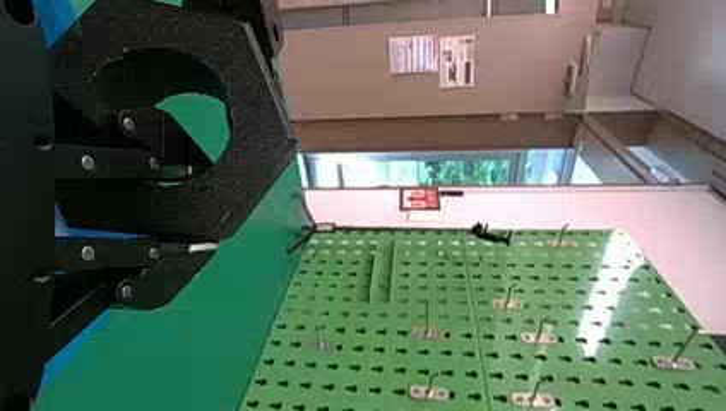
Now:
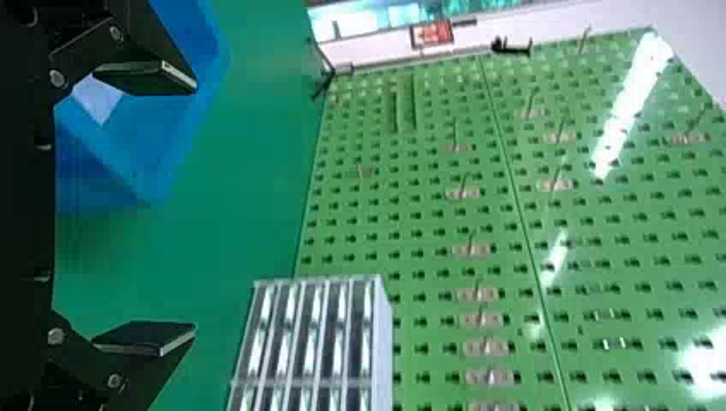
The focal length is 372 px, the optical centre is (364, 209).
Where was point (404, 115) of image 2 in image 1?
[379, 283]
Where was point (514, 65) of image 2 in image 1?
[494, 247]
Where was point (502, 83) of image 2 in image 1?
[482, 264]
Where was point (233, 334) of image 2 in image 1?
out of view
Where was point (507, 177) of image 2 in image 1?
[481, 380]
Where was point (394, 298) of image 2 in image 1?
out of view
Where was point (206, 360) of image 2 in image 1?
out of view
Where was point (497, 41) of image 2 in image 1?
[478, 226]
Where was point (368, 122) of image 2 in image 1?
[341, 284]
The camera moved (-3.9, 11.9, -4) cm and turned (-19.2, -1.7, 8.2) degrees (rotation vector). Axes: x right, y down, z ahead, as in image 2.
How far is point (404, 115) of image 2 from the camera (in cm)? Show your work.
Same point in image 1: (379, 283)
Lens distortion: small
Corrected for the turn = (379, 283) rotated by (19.2, 1.7, -8.2) degrees = (391, 154)
Shift in y = 154 − 115 = 39 px
Pixels from centre = 154 − 209 = -55 px
Depth = (focal length × move down − pixels from centre × move ahead) / shift = (372 × 11.9 − (-55) × (-4)) / 39 = (4426.8 − 220) / 39 = 4206.8 / 39 = 107.9 cm
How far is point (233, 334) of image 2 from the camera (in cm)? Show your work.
Same point in image 1: out of view, so can't triangulate
Depth ≈ 56.3 cm
